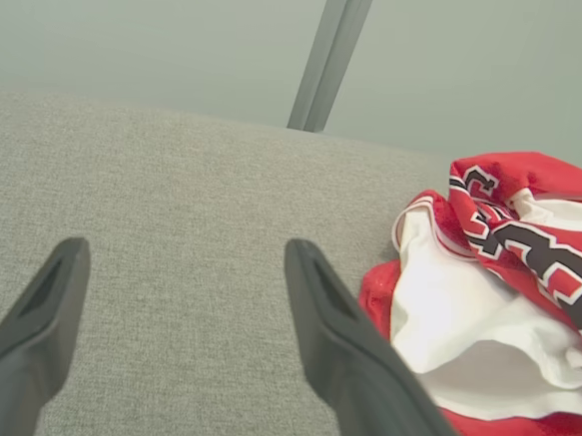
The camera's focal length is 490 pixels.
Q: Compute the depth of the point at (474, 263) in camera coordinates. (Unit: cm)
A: 30.1 cm.
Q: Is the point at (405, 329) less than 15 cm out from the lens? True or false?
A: False.
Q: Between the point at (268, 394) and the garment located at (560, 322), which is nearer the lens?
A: The point at (268, 394).
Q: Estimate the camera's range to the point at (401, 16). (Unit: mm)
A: 765 mm.
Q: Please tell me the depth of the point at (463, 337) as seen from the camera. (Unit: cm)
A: 24.8 cm.
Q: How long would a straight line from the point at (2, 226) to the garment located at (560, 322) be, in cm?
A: 28.7 cm.
